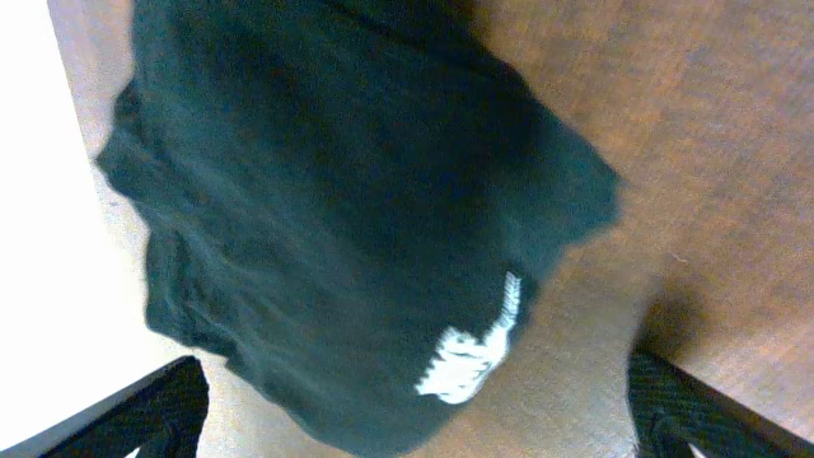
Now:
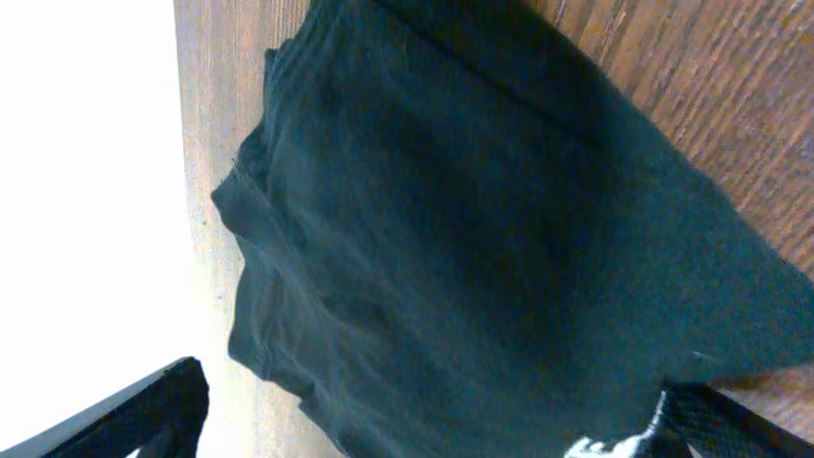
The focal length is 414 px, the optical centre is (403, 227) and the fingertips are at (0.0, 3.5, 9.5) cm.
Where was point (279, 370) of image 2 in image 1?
[200, 334]
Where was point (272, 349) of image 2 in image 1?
[188, 312]
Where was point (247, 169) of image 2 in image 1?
[123, 125]
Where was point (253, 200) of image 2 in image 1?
[135, 156]
